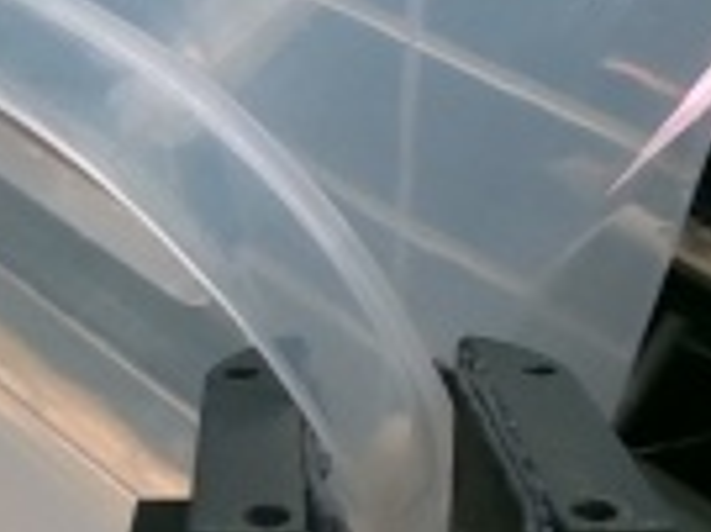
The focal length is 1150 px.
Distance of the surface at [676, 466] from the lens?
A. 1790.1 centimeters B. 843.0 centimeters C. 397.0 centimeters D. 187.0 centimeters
D
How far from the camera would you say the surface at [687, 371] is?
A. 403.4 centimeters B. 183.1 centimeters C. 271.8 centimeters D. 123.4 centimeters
B
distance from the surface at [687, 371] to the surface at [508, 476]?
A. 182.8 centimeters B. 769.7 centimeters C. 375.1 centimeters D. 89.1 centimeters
A
